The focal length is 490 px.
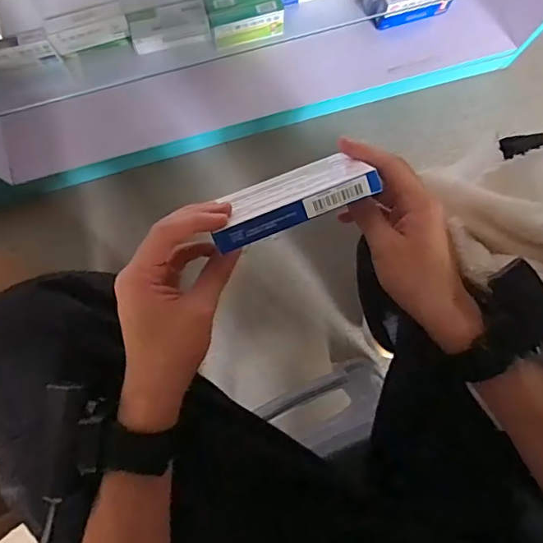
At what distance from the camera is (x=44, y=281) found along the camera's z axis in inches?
15.54

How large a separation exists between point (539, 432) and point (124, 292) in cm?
29.6

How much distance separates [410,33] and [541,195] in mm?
667

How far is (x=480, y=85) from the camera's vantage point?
3.164ft

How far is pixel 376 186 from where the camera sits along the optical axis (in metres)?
0.347

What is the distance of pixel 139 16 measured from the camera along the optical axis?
0.824m

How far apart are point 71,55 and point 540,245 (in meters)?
0.857

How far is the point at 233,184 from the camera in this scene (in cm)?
96.5

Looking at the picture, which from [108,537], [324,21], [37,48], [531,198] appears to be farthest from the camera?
[324,21]

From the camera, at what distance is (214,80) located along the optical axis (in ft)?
2.920

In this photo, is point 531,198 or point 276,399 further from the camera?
point 276,399

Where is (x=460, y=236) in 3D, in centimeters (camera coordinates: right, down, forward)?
(14.5, -2.8, 38.3)

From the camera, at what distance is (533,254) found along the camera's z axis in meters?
0.373

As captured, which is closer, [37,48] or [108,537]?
[108,537]

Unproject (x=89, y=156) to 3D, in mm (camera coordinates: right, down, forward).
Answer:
(-340, -217, 893)

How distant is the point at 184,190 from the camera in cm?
94.5

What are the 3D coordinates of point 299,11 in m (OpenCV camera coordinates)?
(0.054, -0.509, 0.906)

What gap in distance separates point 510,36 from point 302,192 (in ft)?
2.710

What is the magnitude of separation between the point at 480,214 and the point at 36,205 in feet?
2.506

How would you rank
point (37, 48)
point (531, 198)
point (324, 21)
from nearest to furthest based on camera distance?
point (531, 198), point (37, 48), point (324, 21)

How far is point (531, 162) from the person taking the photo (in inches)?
15.38

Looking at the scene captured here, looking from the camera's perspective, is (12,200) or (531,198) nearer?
(531,198)

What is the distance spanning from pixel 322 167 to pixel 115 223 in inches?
25.00
